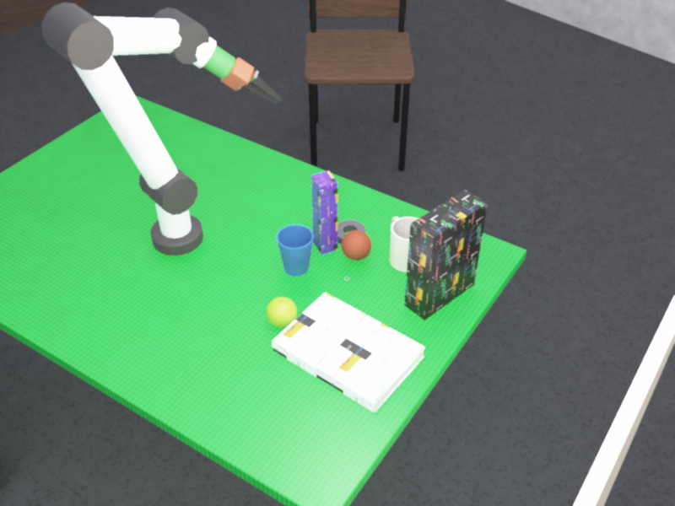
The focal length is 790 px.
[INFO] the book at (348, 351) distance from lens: 1.50 m
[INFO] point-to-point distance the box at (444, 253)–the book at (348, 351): 0.26 m
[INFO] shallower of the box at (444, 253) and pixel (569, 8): The box at (444, 253)
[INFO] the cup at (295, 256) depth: 1.64 m
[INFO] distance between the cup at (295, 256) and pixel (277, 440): 0.41 m
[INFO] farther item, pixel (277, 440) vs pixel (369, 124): Pixel (369, 124)
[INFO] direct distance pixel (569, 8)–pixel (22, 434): 3.57 m
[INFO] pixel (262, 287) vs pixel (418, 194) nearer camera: Pixel (262, 287)
